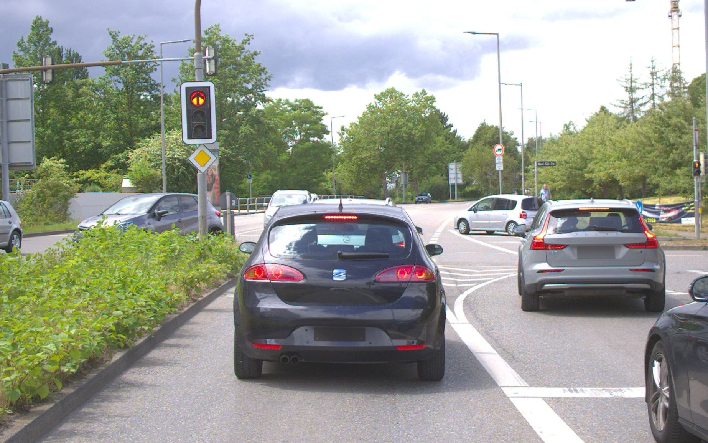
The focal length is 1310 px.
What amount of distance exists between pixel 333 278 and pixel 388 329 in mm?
578

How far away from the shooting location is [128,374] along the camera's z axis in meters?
10.8

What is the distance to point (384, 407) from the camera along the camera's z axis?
9684 millimetres

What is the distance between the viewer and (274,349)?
33.4 feet

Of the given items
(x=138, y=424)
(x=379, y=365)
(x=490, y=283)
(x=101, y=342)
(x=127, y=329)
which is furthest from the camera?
(x=490, y=283)

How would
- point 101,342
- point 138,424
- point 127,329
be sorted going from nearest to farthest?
point 138,424, point 101,342, point 127,329

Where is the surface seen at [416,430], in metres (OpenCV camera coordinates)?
(0.41, 1.37, 8.73)

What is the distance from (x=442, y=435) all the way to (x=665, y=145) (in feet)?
180

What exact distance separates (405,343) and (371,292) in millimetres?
471

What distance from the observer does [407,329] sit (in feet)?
33.2

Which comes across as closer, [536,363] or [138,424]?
[138,424]

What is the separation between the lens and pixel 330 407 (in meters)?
9.59

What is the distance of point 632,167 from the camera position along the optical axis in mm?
76924

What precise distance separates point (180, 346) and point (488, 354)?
3.08m

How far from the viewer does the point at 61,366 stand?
27.8 feet

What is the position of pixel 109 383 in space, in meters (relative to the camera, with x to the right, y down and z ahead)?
(-1.87, 1.23, 10.06)

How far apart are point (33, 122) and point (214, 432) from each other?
41.7 metres

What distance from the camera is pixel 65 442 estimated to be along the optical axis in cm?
817

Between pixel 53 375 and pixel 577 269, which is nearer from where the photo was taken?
pixel 53 375

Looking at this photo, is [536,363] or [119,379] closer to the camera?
[119,379]

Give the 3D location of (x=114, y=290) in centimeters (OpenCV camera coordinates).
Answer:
(-256, 73, 1406)

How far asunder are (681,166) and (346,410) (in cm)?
5456

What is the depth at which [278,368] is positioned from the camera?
10.1m
